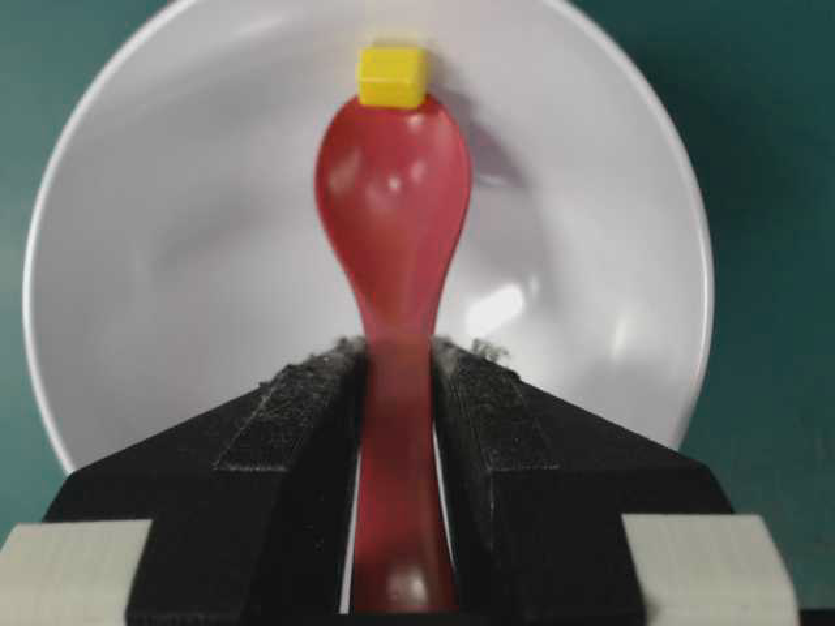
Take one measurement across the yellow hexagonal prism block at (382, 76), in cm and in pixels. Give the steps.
Real size ≈ 1.6 cm
Edge pixels: (356, 76), (427, 76)
Apparent size = 427 - 356 = 71 px
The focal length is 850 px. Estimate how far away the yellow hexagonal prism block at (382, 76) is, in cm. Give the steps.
Depth = focal length × real size / apparent size = 850 × 1.6 / 71 = 19.2 cm
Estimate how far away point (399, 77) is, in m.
0.19
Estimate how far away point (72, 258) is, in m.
0.19
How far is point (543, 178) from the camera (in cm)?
21.2
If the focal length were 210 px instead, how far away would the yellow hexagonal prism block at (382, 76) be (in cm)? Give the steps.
Depth = focal length × real size / apparent size = 210 × 1.6 / 71 = 4.7 cm
